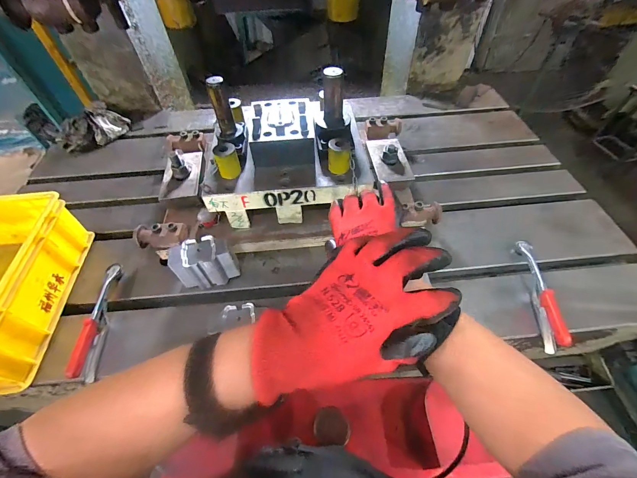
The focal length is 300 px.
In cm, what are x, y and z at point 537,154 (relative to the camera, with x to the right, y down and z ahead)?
(61.6, -23.6, 84.7)

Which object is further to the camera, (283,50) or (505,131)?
(283,50)

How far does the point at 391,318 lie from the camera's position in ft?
0.714

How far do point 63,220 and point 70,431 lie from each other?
536mm

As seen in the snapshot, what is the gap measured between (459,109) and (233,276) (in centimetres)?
92.1

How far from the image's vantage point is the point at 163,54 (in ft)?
3.669

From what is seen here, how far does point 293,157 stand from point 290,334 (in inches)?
23.13

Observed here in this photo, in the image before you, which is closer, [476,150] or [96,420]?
[96,420]

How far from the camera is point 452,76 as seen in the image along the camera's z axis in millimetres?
1064

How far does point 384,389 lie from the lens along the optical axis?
553mm

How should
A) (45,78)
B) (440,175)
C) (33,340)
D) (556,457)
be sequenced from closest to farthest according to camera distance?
(556,457)
(33,340)
(440,175)
(45,78)

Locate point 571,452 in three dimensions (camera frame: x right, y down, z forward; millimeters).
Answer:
(175, 147, 208)

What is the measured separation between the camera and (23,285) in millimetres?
502

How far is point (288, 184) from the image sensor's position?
1.990 ft

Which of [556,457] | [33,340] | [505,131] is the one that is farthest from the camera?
[505,131]

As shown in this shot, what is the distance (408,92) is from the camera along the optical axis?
1.099 metres

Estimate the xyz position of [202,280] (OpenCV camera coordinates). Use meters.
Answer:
(-0.214, 0.076, 0.556)

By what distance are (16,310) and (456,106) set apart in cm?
122.9

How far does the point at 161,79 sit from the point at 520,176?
1.186 meters

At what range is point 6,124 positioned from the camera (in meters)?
1.990

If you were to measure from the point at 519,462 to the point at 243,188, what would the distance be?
524 millimetres

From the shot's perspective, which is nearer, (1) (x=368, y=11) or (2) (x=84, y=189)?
(2) (x=84, y=189)

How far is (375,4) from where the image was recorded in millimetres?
1797
